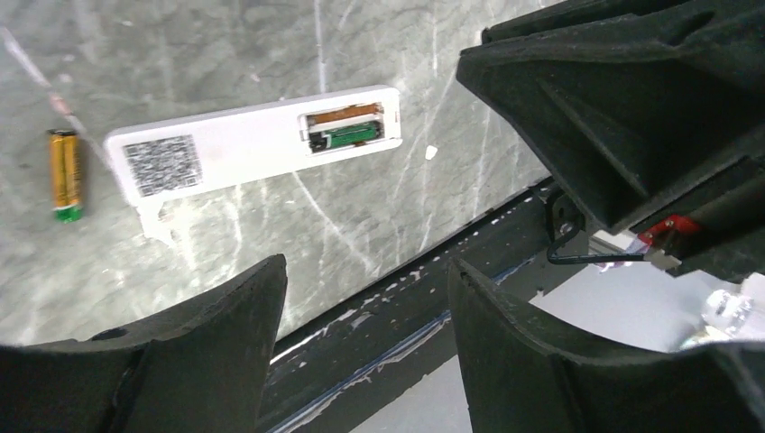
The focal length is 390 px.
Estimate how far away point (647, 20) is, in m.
0.091
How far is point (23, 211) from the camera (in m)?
0.181
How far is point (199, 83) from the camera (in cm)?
19.4
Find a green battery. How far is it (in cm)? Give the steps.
Position in the image: (65, 157)
Edges: (62, 130), (68, 221)
Span in the image = √((68 - 62)² + (221 - 130)²) = 91 px
Real span ≈ 4.3 cm
Distance from the camera = focal length · real span / span in the image = 390 · 4.3 / 91 = 18.4 cm
